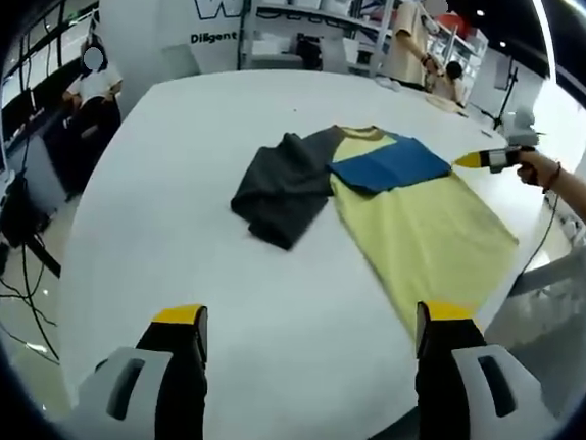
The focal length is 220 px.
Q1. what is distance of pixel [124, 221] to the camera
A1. 0.232m

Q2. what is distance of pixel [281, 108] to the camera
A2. 0.502m

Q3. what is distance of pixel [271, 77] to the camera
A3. 0.759m

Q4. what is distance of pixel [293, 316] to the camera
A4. 0.187m

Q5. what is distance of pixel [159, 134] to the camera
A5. 0.384m

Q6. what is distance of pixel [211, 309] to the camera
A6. 0.183m

